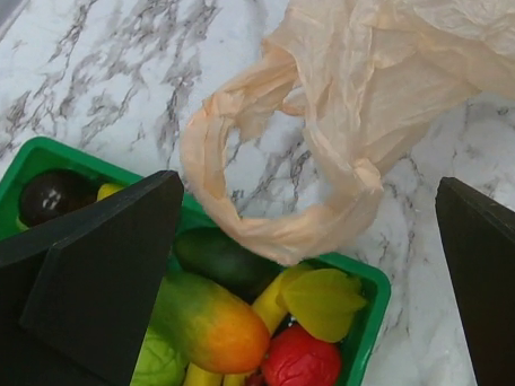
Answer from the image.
Query: From the camera's perspective, does the dark purple fruit @ [60, 191] sit right or left of the hand?
Result: left
Query: Is the green tray @ [42, 154] to the left or right of the gripper in the image?
Result: left
